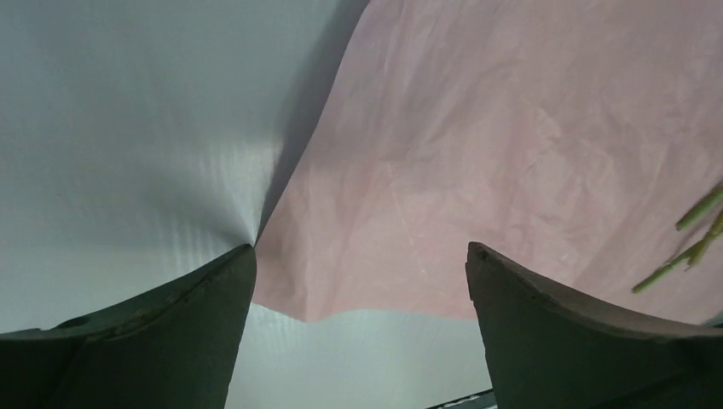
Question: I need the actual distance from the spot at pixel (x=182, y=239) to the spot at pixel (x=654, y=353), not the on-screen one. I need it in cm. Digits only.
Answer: 13.7

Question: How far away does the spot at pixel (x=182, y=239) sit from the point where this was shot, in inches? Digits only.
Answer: 5.3

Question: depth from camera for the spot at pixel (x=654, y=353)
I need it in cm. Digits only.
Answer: 5.3

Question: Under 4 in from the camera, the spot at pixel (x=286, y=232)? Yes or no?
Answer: No

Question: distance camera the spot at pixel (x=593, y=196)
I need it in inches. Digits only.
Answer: 7.5

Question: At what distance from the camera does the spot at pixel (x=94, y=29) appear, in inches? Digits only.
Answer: 3.4

